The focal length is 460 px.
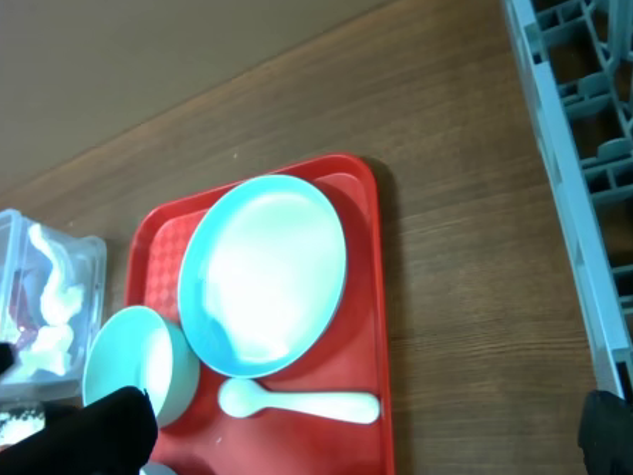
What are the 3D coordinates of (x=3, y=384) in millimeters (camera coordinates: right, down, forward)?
(-319, 151, 502)

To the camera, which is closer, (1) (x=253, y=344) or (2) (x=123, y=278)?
(1) (x=253, y=344)

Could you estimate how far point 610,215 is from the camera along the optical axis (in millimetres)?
290

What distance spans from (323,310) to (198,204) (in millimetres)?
200

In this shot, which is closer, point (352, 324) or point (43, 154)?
point (352, 324)

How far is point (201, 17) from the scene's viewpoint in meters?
0.475

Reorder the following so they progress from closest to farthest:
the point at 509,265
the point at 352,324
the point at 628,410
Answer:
the point at 628,410 → the point at 509,265 → the point at 352,324

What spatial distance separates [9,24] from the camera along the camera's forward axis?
0.474m

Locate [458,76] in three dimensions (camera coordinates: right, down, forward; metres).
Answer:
(0.124, -0.141, 0.393)

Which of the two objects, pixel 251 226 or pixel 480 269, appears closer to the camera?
pixel 480 269

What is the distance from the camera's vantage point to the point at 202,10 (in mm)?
466

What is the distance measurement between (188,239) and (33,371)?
0.699ft

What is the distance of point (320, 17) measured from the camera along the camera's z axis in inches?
18.85

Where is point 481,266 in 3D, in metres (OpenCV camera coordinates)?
(0.124, 0.022, 0.334)

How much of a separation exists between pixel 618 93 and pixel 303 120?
28.2 cm

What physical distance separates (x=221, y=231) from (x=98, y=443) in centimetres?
40.1

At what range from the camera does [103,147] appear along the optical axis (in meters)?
0.657

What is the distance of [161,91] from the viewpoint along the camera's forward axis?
57.2 cm

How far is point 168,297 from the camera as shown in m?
0.498

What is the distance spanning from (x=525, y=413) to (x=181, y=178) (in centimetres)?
43.1

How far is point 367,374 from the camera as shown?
1.167 feet

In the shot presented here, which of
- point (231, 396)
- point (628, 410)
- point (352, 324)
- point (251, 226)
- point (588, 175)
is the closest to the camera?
point (628, 410)

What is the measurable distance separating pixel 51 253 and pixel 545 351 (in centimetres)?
50.4
